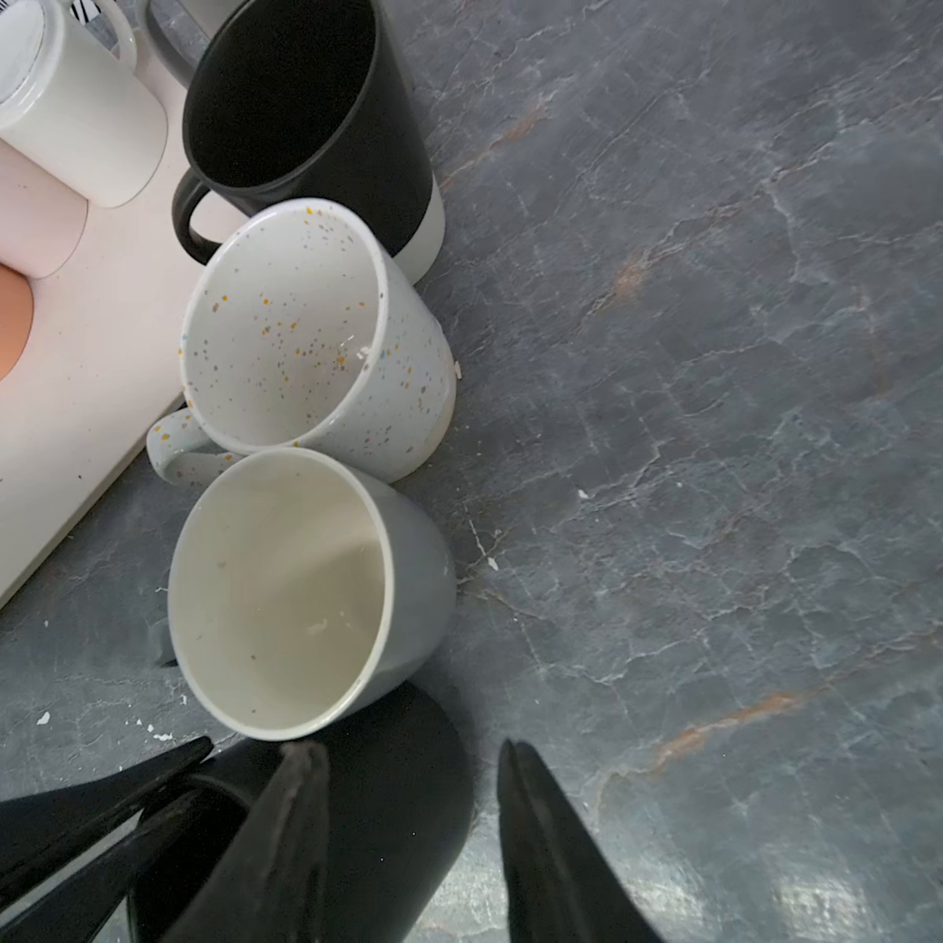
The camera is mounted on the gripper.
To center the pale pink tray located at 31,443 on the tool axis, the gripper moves 264 mm to the left and 66 mm down.
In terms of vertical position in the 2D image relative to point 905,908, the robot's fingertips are further up.
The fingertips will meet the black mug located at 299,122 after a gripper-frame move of 49 mm to the left, 112 mm up and 233 mm forward.
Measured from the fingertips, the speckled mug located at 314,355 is 212 mm away.
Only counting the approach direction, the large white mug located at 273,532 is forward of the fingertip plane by 104 mm.
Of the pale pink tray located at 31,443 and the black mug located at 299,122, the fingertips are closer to the black mug.
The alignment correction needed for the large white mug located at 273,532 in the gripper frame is 49 mm to the left and 20 mm down.
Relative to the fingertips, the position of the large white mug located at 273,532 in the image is higher.
